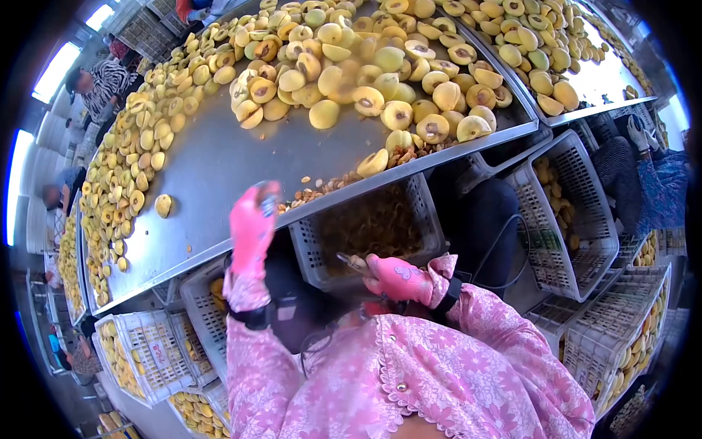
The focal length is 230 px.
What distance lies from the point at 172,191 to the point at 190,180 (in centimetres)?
9.5

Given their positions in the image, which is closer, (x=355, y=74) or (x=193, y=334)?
(x=355, y=74)

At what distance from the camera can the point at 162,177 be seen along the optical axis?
0.583 metres

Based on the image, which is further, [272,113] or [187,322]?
[187,322]

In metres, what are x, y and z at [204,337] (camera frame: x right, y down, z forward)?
(-0.550, 0.436, 0.633)

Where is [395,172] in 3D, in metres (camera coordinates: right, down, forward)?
(0.075, -0.080, 0.375)

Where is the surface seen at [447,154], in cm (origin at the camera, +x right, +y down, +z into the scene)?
(16.8, -11.4, 36.2)

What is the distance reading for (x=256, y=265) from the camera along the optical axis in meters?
0.274

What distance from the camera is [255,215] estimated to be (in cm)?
28.5

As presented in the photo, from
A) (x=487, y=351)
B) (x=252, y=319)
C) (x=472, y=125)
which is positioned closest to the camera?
(x=487, y=351)

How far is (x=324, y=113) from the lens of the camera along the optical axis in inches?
17.61

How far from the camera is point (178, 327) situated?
0.667 m

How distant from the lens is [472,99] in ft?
1.295

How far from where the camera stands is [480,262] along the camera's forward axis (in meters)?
0.346

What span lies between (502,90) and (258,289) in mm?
628

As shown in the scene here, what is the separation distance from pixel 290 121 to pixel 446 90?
35.8cm

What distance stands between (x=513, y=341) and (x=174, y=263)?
0.819 meters

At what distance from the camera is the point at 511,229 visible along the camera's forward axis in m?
0.338

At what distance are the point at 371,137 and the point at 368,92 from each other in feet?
0.314

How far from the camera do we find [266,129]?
0.501 meters

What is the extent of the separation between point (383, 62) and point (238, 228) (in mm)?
447

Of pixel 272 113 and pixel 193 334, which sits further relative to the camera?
pixel 193 334

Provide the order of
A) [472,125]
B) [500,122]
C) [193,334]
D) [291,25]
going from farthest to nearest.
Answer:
[193,334] > [291,25] > [500,122] > [472,125]
